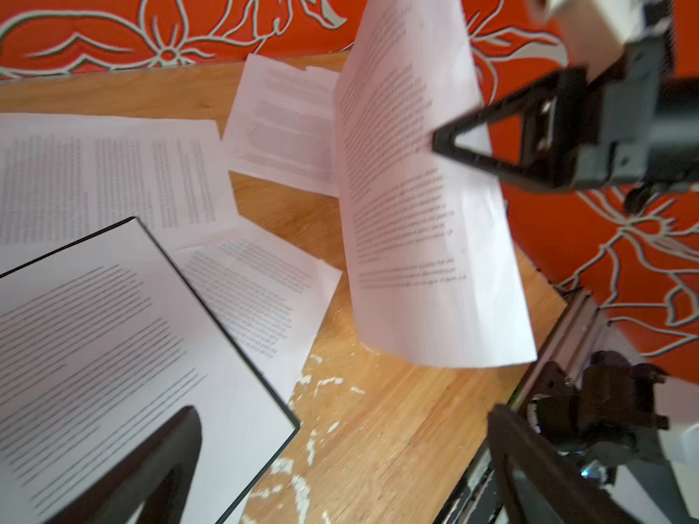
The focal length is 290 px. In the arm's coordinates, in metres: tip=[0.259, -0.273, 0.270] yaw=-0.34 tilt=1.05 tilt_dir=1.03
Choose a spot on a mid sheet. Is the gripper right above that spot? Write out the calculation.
Mid sheet: pixel (48, 411)
Spot straight below the gripper: (256, 441)
Offset right in the picture ≈ -0.180 m
Offset up in the picture ≈ 0.022 m
Picture right, in the arm's axes = (cos(yaw), sin(yaw)) = (cos(-0.34), sin(-0.34)) = (0.943, -0.333)
Picture up, in the arm's axes = (-sin(yaw), cos(yaw)) = (0.333, 0.943)
Move = offset right × picture right + offset up × picture up = -0.180 × (0.943, -0.333) + 0.022 × (0.333, 0.943) = (-0.162, 0.081) m
Goal = tip + move = (0.259, -0.273) + (-0.162, 0.081) = (0.097, -0.192) m
Length of the move = √((-0.162)² + 0.081²) = 0.181 m
Lined up (within 0.02 m)? 0.181 ≥ 0.02, so no
